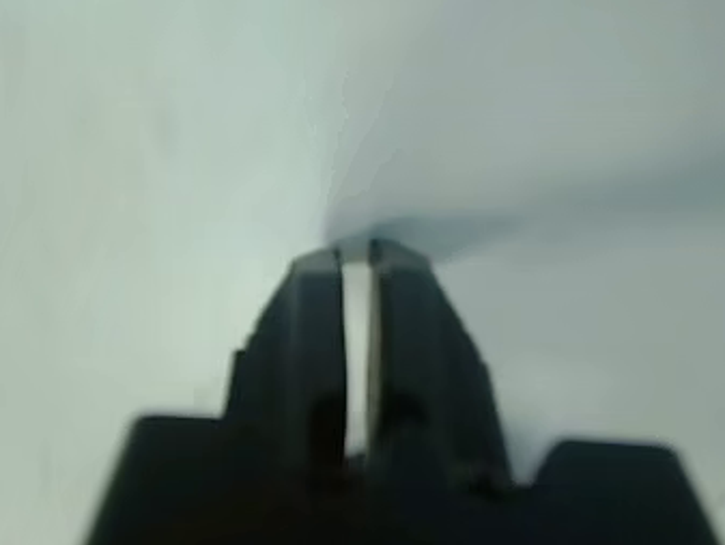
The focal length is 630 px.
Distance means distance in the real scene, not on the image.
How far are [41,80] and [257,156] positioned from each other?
42 mm

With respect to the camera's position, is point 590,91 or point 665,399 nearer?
point 590,91

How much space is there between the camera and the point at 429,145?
4.66 inches

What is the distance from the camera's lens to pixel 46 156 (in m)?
0.128

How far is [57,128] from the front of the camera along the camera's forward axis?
12.5 centimetres

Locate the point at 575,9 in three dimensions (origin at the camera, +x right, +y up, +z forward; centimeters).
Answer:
(3.5, 4.3, 10.5)

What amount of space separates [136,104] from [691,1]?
0.097 metres

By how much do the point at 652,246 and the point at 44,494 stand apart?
0.559 ft

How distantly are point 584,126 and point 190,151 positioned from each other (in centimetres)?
7.3

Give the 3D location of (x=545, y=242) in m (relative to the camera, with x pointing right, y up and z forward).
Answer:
(0.036, 0.006, 0.125)

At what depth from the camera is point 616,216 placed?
0.399 feet

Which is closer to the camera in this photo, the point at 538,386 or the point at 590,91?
the point at 590,91

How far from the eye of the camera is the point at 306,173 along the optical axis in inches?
4.84

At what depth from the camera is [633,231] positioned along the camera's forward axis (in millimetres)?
123

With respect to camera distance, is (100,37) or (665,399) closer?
(100,37)

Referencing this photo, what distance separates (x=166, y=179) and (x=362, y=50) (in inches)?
1.81

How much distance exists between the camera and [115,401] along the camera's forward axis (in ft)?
0.512

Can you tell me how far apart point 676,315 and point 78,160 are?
125 millimetres

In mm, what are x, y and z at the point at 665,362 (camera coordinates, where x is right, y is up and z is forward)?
(66, -20, 137)

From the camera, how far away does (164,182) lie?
12.7 centimetres

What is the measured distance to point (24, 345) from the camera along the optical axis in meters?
0.151
